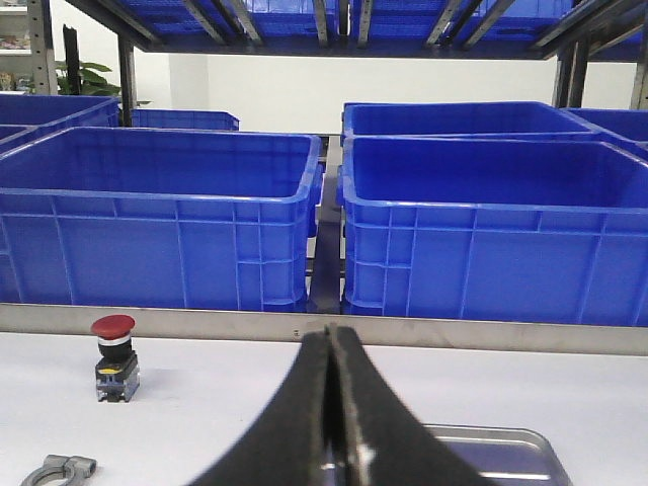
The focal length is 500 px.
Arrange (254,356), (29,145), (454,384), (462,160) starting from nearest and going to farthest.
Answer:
(454,384)
(254,356)
(29,145)
(462,160)

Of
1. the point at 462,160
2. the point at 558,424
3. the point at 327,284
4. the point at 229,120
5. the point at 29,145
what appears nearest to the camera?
the point at 558,424

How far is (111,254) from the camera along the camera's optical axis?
0.586 m

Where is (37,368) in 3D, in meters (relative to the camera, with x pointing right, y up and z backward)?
(-0.302, -0.146, -0.537)

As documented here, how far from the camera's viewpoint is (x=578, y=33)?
76.77 inches

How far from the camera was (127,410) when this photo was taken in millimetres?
468

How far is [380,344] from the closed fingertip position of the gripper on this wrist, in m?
0.498

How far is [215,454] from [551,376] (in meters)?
0.359

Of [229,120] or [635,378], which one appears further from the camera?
[229,120]

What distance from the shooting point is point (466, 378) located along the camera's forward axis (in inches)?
21.02

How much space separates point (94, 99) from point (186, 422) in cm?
91.5

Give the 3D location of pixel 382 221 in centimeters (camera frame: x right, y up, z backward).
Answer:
(6.7, 1.1, -54.8)

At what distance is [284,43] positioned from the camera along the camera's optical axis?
2.382m

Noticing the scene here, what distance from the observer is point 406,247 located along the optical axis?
55.9 cm

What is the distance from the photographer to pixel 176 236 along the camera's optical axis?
1.873 ft

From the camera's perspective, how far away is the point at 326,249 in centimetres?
75.6

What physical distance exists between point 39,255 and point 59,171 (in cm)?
25.9

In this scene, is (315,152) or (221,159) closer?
(315,152)

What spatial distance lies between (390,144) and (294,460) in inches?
30.80

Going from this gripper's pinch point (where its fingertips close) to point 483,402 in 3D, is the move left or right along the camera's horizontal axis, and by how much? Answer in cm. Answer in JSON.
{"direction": "right", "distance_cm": 15.7}

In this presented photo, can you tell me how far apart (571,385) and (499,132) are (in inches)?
27.95

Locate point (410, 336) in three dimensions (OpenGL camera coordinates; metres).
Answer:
(0.107, -0.125, -0.594)

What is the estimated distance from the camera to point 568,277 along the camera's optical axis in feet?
1.855

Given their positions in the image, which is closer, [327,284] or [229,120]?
[327,284]

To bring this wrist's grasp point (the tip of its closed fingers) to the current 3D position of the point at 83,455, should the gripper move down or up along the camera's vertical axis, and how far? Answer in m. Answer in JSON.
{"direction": "down", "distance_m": 0.150}

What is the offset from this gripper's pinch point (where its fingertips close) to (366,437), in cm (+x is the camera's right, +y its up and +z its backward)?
(0.3, 0.2, 4.5)

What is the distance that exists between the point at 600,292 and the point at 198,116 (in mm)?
1933
